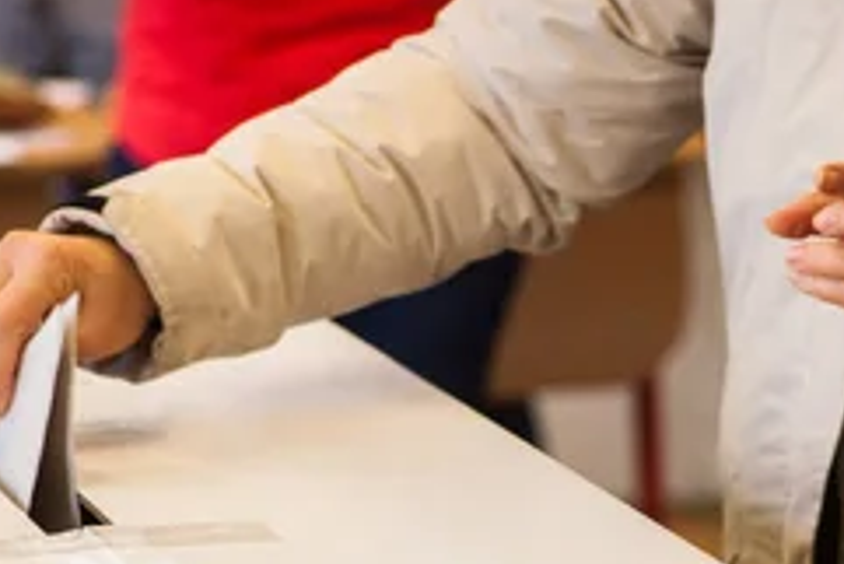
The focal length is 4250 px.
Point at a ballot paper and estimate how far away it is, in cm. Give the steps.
Location: (43, 429)
Edge pixels: (33, 520), (71, 296)
Apparent size = √((71 - 33)² + (520 - 296)²) = 227 px
Real size ≈ 11.9 cm
Distance from the camera = focal length × real size / apparent size = 4250 × 11.9 / 227 = 222.8 cm
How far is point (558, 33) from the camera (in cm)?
251.0
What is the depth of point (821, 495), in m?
2.36
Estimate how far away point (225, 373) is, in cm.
249.1
